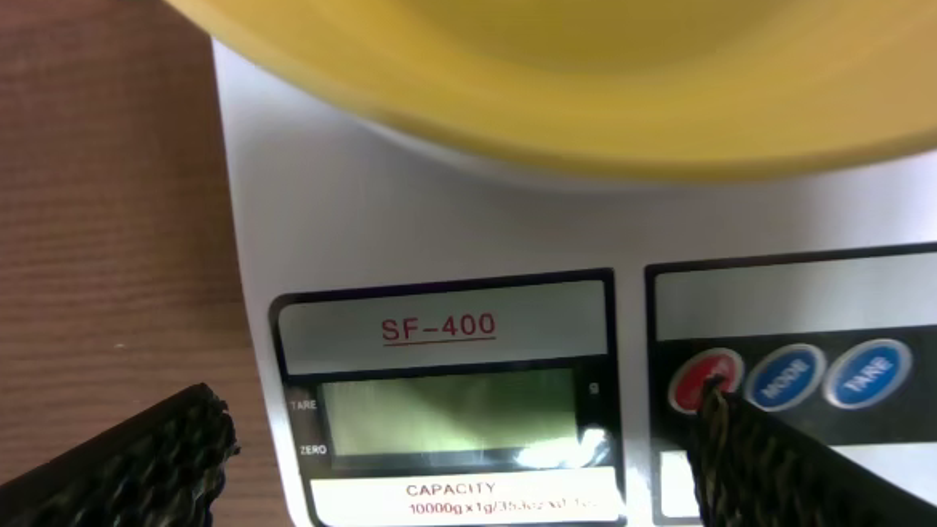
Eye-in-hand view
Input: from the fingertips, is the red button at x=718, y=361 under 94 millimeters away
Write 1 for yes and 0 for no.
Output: 1
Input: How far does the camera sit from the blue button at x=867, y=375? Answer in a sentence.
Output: The estimated depth of the blue button at x=867, y=375 from the camera is 97 millimeters.
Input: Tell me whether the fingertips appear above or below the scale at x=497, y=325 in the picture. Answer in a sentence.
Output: In the picture, the fingertips are below the scale at x=497, y=325.
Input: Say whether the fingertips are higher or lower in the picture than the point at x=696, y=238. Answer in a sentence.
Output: The fingertips are lower in the picture.
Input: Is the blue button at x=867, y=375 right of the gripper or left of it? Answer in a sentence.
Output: The blue button at x=867, y=375 lies to the gripper's right.
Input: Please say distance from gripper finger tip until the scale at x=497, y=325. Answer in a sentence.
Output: The scale at x=497, y=325 is located 19 millimeters from the end effector's fingertips.
